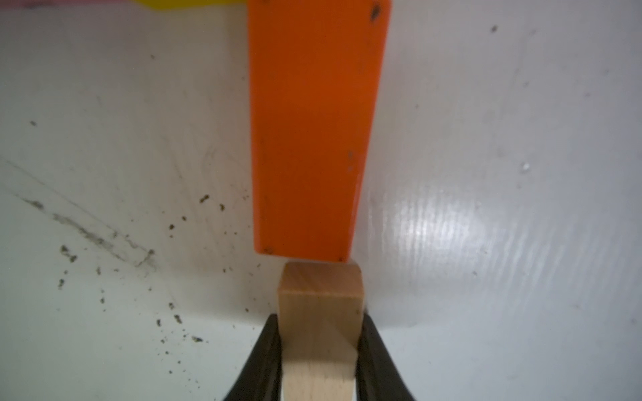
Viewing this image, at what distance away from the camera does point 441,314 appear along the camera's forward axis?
0.091 meters

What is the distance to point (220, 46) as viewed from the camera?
2.36 inches

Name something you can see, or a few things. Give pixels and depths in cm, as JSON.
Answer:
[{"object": "plain wood block", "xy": [319, 295], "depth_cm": 7.0}, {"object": "orange block", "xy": [313, 131], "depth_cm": 5.3}]

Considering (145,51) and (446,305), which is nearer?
(145,51)

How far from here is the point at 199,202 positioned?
7.8 centimetres

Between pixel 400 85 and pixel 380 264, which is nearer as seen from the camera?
pixel 400 85

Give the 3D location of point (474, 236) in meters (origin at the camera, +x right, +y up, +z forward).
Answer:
(0.053, -0.012, 0.077)

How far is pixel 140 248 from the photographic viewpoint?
88mm

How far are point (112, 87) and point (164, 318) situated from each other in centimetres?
9.0

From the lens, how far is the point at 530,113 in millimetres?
61

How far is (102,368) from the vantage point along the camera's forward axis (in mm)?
120

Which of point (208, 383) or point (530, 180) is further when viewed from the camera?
point (208, 383)

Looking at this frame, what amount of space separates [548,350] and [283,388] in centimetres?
11.1

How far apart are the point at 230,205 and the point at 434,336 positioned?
0.098 meters

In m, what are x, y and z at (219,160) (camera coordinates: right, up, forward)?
(-0.032, 0.012, 0.072)

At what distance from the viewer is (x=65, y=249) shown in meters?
0.090

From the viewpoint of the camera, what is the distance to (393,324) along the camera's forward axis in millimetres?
95

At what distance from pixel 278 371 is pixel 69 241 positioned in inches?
3.74
